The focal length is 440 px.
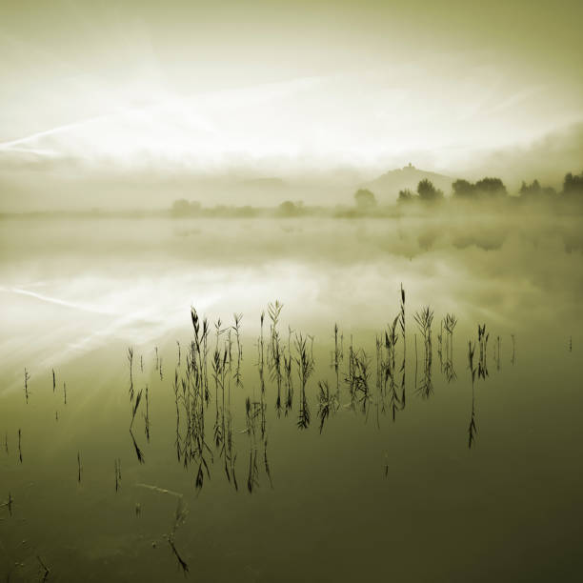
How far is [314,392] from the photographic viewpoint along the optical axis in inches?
294

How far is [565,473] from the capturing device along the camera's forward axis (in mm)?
4895

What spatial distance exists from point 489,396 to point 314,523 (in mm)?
4058

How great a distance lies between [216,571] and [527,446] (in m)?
4.04

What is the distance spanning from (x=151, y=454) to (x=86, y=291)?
14558 mm

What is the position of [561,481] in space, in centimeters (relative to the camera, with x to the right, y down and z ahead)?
(294, 207, 476)

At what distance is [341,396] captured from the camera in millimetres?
7273

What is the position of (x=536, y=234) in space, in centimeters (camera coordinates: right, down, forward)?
(2610, -603, 4647)

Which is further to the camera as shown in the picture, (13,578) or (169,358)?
(169,358)

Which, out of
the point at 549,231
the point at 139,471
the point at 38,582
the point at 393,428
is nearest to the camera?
the point at 38,582

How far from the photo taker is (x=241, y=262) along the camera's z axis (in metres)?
28.6

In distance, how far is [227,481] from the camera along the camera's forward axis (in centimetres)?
496

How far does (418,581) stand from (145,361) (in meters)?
6.89

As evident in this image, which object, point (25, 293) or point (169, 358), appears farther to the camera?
point (25, 293)

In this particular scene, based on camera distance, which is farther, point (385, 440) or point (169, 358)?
point (169, 358)

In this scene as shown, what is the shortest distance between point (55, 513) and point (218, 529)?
5.51ft

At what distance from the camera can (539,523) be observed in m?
4.16

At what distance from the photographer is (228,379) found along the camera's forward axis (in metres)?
8.05

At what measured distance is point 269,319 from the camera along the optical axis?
41.2ft

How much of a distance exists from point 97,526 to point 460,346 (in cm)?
797

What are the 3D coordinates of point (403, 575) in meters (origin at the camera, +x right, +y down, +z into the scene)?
(0.95, 2.41, 3.70)

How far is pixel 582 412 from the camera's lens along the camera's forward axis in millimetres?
6379

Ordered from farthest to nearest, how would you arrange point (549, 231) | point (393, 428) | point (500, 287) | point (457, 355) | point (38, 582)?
point (549, 231)
point (500, 287)
point (457, 355)
point (393, 428)
point (38, 582)
